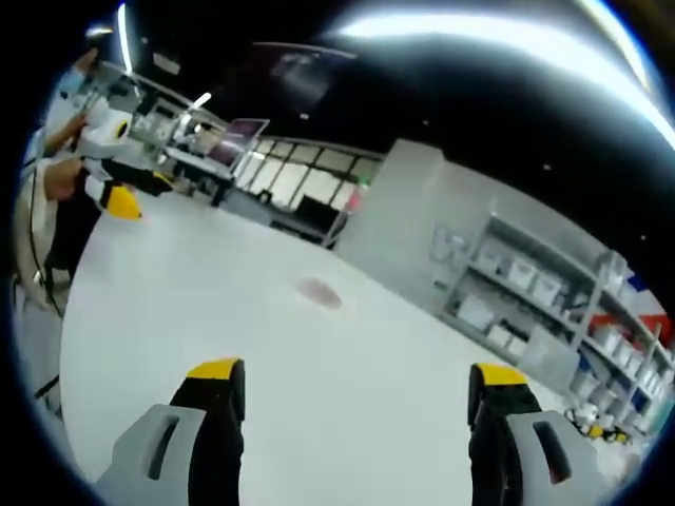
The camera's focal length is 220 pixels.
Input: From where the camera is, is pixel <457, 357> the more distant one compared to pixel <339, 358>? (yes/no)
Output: Yes
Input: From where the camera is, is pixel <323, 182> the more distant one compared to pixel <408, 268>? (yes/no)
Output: Yes
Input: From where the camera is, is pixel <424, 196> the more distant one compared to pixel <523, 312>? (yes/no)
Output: Yes
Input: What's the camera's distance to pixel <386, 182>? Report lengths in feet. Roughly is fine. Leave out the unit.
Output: 10
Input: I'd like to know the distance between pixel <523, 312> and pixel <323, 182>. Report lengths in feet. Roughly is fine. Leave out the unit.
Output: 13
